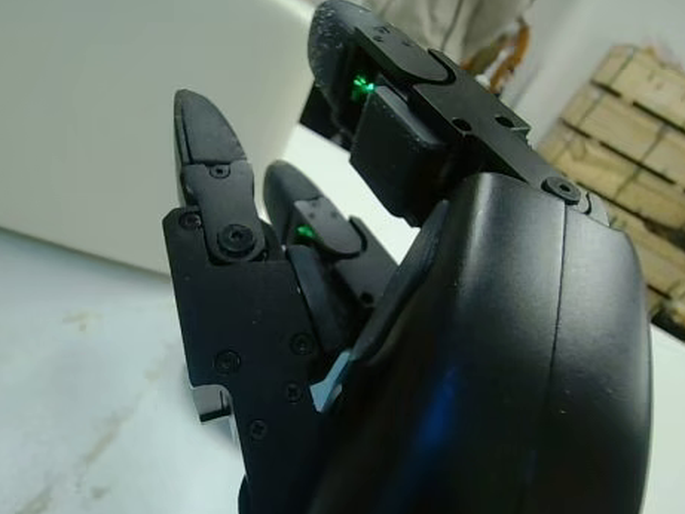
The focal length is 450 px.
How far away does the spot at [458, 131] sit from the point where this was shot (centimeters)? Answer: 8.7 centimeters
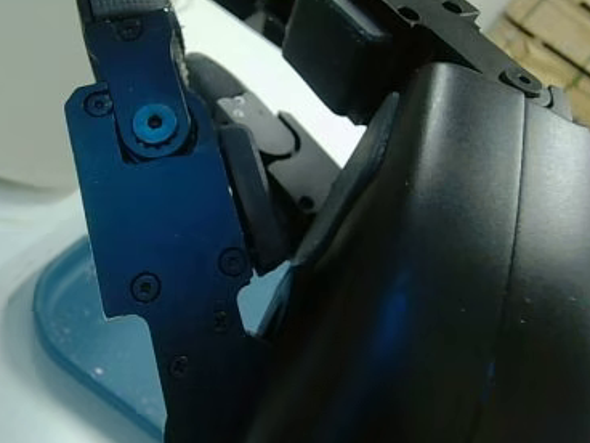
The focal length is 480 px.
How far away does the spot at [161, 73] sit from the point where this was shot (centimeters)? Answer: 7.1 centimeters
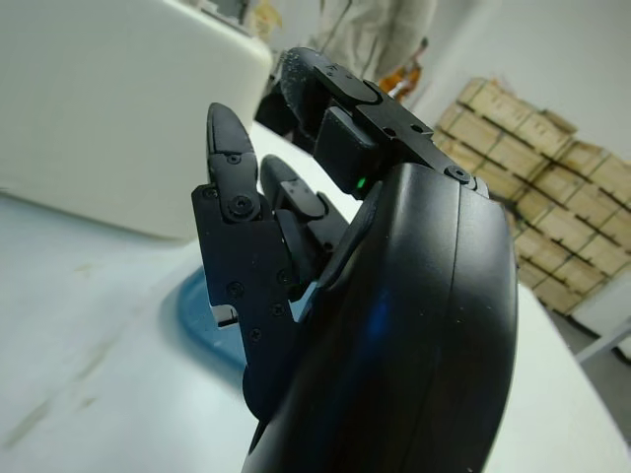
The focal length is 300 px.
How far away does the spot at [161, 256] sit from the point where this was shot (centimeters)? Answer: 22.3 centimeters
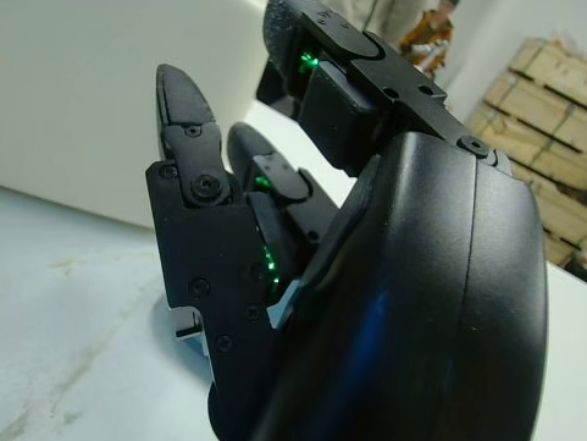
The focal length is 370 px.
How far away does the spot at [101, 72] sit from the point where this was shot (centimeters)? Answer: 18.4 centimeters
